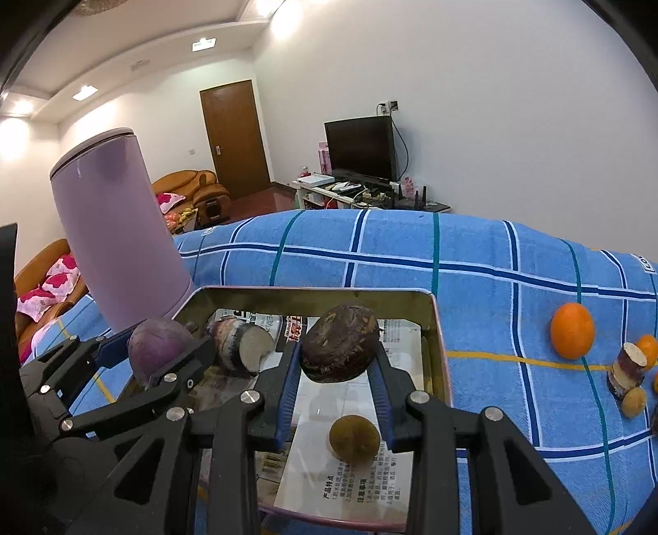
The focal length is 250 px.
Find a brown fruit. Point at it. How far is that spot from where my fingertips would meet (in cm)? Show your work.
Where the fingertips would meet: pixel (334, 353), depth ≈ 12.9 cm
Brown fruit: pixel (339, 350), depth ≈ 10.0 cm
Ahead = object depth − fingertip depth = 10.0 − 12.9 = -2.9 cm
Right of the fingertips ≈ 0.2 cm
Down from the fingertips ≈ -1.0 cm
Total distance = √(ahead² + right² + down²) = √((-2.9)² + 0.2² + (-1.0)²) = 3.1 cm
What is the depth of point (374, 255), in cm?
23.4
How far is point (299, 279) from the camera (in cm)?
24.6
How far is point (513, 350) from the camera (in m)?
0.16
